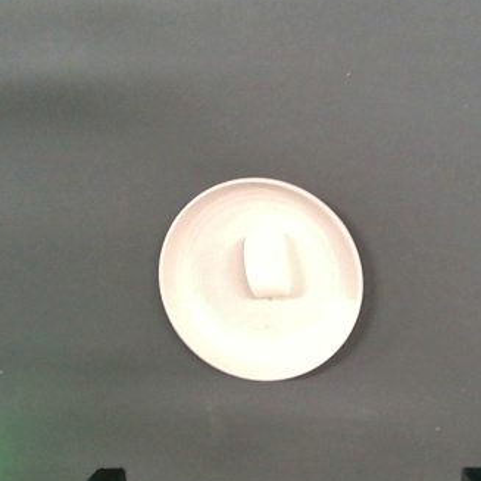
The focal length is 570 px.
For a 40 cm opening, is the plate located at 199,318 narrow enough? Yes or no?
yes

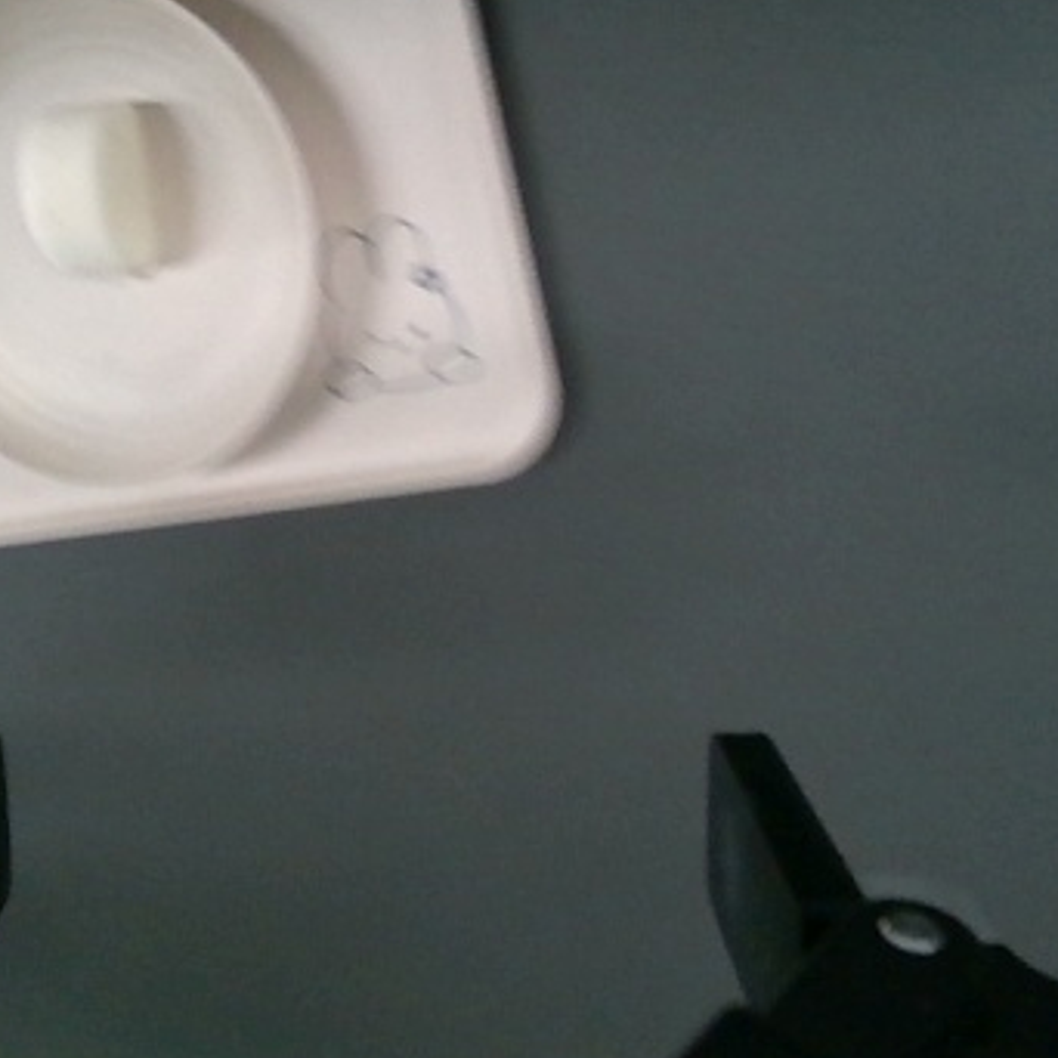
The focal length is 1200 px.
For a 10 cm opening, is the bun located at 119,193 narrow enough? Yes or no?
yes

